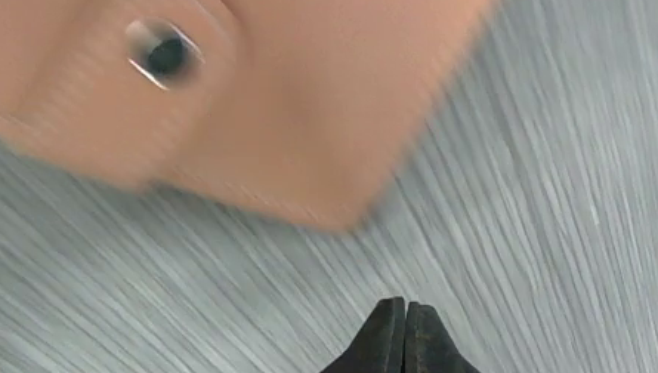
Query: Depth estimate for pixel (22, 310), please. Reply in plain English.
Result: The camera is 0.148 meters from pixel (22, 310).
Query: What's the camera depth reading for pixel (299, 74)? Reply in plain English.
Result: Roughly 0.120 meters.
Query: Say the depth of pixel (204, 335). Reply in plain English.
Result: That's 0.165 meters.
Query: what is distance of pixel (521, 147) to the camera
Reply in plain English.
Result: About 0.163 meters from the camera.
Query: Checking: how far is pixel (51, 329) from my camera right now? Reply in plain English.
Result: I'd estimate 0.152 meters.
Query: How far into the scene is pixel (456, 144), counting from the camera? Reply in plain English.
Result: It's 0.157 meters away.
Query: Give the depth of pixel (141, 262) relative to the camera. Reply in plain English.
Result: 0.150 meters or so.
